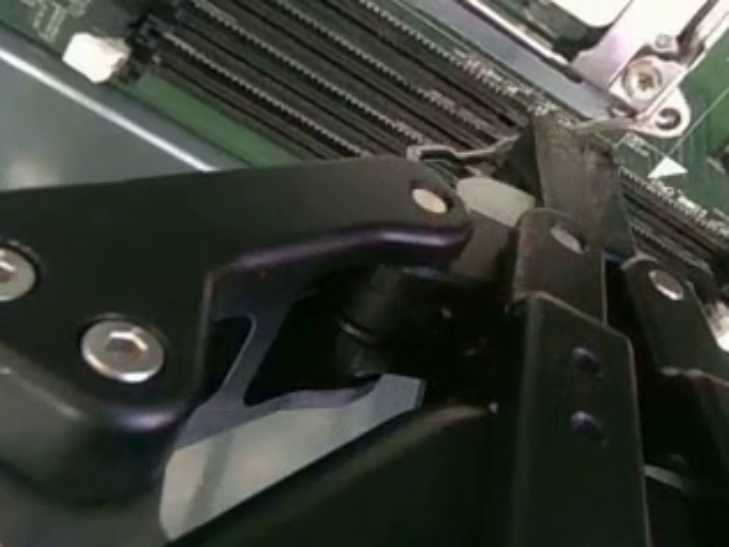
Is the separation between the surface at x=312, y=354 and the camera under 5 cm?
nope

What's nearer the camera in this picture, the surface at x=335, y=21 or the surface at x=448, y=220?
the surface at x=448, y=220

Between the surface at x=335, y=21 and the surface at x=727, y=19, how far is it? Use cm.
8.1 cm

